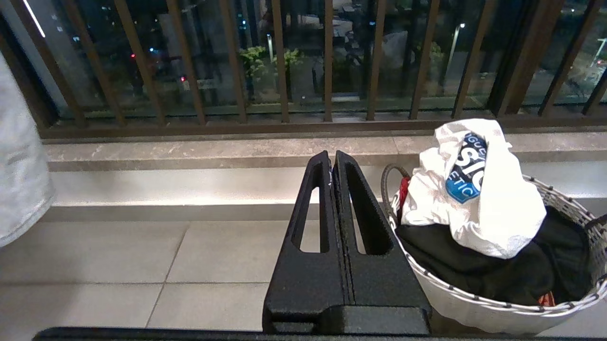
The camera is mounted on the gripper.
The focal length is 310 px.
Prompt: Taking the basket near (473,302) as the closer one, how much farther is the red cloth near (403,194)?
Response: It's 0.185 meters farther away.

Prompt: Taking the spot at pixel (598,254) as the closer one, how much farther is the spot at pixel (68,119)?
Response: It's 0.476 meters farther away.

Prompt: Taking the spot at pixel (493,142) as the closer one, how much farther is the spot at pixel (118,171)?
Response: It's 0.390 meters farther away.

